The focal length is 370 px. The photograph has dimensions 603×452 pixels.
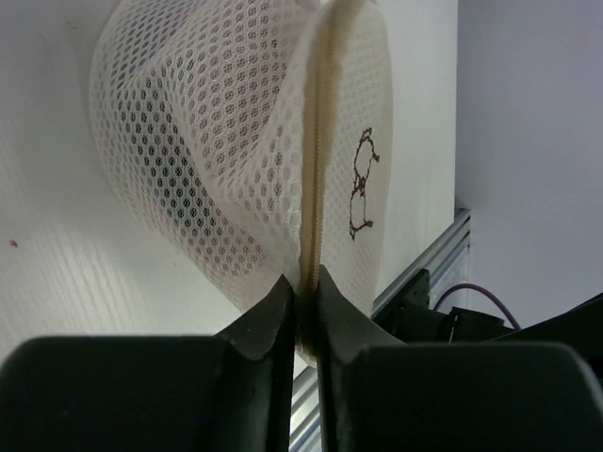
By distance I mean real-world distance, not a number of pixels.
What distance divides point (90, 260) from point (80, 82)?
0.086 m

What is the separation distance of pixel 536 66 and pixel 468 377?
0.631 meters

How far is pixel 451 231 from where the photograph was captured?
2.021 feet

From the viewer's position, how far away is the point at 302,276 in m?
0.117

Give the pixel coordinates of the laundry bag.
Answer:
[217,141]

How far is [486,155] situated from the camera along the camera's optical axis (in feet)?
2.006

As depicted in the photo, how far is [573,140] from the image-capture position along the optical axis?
53.1cm

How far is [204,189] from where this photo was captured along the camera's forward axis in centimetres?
14.8

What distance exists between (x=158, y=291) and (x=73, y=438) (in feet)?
0.665

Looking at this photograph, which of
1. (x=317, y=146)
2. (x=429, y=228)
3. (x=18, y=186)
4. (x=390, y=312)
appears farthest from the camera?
(x=429, y=228)

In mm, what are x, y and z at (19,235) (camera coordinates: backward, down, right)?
(-162, 4, -128)

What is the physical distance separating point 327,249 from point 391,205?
293 mm

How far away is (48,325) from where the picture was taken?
0.177 meters

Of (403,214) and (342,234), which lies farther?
(403,214)

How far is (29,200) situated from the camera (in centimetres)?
16.3

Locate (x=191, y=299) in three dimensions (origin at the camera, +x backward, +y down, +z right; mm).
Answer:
(-239, 47, -74)

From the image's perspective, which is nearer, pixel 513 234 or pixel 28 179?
pixel 28 179

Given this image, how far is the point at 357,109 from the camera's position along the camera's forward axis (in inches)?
6.27
